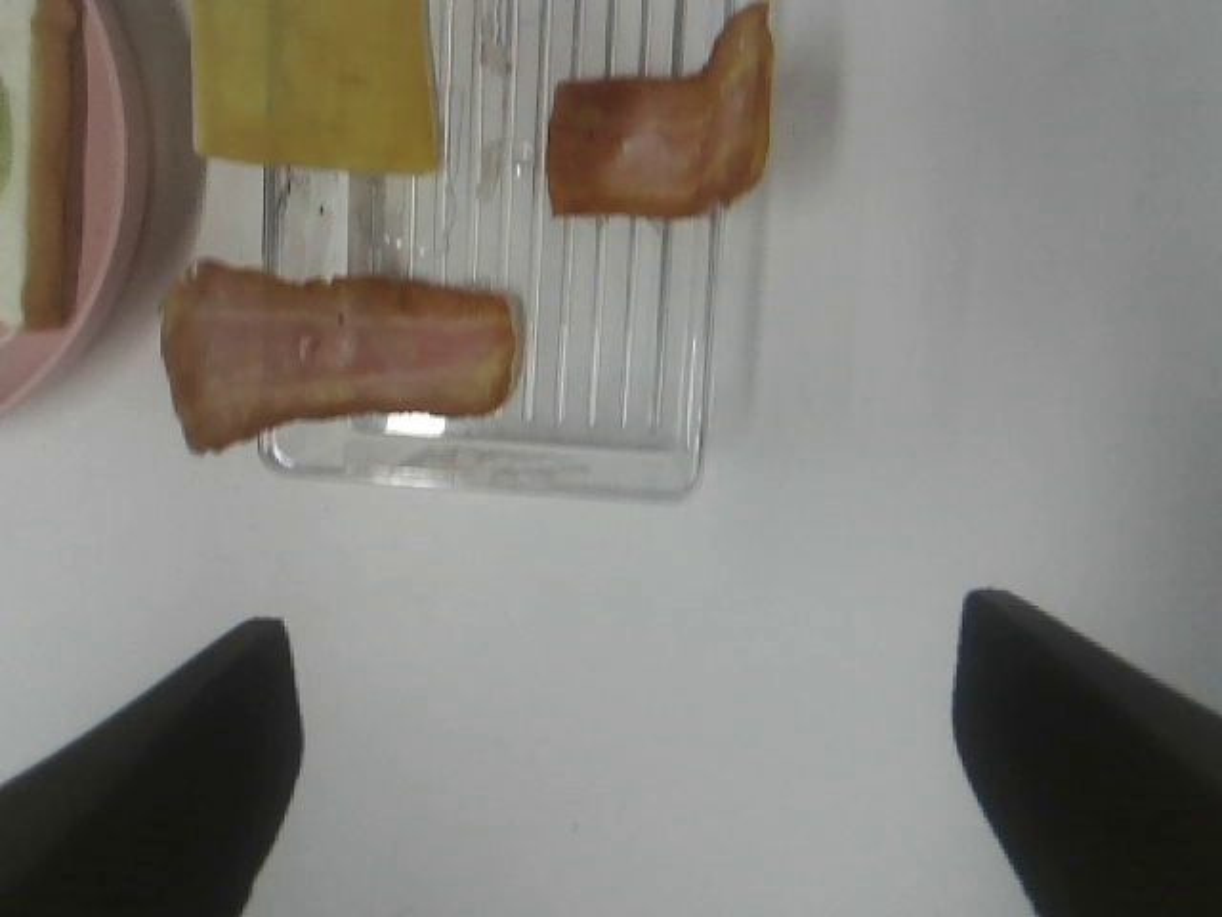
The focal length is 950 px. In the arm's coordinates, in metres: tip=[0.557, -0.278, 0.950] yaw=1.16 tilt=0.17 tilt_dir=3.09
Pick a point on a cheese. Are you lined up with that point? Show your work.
Cheese: at (319, 85)
Going straight down, the gripper lands at: (634, 390)
Gap right in the picture ≈ -0.092 m
Gap up in the picture ≈ 0.094 m
Picture right, in the arm's axes = (cos(yaw), sin(yaw)) = (cos(1.16), sin(1.16)) = (0.399, 0.917)
Picture up, in the arm's axes = (-sin(yaw), cos(yaw)) = (-0.917, 0.399)
Move = gap right × picture right + gap up × picture up = -0.092 × (0.399, 0.917) + 0.094 × (-0.917, 0.399) = (-0.123, -0.047) m
Target = tip + move = (0.557, -0.278) + (-0.123, -0.047) = (0.434, -0.325) m
Distance to move = √((-0.123)² + (-0.047)²) = 0.132 m
Lined up (within 0.02 m)? 0.132 ≥ 0.02, so no
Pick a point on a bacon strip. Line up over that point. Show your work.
Bacon strip: at (264, 352)
Going straight down, the gripper lands at: (634, 390)
Gap right in the picture ≈ -0.102 m
Gap up in the picture ≈ 0.019 m
Picture right, in the arm's axes = (cos(yaw), sin(yaw)) = (cos(1.16), sin(1.16)) = (0.399, 0.917)
Picture up, in the arm's axes = (-sin(yaw), cos(yaw)) = (-0.917, 0.399)
Move = gap right × picture right + gap up × picture up = -0.102 × (0.399, 0.917) + 0.019 × (-0.917, 0.399) = (-0.058, -0.086) m
Target = tip + move = (0.557, -0.278) + (-0.058, -0.086) = (0.499, -0.364) m
Distance to move = √((-0.058)² + (-0.086)²) = 0.104 m
Lined up before moving (within 0.02 m)? 0.104 ≥ 0.02, so no
